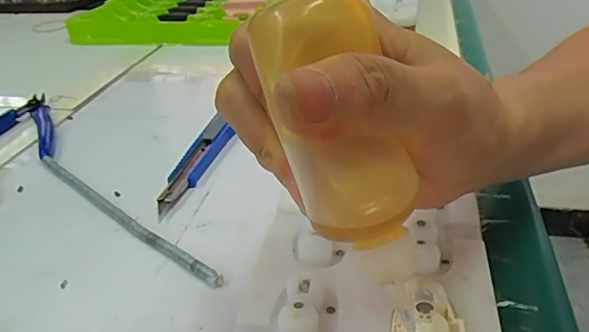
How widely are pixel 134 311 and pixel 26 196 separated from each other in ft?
0.45

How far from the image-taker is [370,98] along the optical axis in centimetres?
12.8

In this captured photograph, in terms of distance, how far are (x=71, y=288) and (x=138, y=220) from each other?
56 mm

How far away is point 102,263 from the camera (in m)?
0.26

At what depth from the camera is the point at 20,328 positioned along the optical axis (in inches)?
8.73

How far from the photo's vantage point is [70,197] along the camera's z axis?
12.18 inches

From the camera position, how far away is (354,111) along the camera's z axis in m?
0.13

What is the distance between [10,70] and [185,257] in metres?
0.48

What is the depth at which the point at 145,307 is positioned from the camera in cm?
23.0

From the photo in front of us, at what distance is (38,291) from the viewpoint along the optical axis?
9.51 inches

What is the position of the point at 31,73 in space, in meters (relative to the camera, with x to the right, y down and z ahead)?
(-0.315, -0.111, 0.598)

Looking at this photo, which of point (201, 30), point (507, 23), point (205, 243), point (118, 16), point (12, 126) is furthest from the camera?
point (507, 23)

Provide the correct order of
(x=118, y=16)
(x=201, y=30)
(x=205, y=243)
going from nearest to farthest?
(x=205, y=243) → (x=201, y=30) → (x=118, y=16)

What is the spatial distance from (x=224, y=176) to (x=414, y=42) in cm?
18.7

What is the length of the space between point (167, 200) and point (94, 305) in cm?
7.8

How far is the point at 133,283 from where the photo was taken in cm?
24.3

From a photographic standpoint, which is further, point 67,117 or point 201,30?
point 201,30

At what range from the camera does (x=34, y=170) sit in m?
0.34

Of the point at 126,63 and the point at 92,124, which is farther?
the point at 126,63

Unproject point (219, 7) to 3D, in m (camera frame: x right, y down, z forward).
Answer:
(-0.092, -0.193, 0.611)

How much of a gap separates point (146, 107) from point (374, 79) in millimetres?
321

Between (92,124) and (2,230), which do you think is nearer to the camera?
(2,230)

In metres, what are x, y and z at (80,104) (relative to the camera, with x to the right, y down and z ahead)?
(-0.185, -0.053, 0.431)
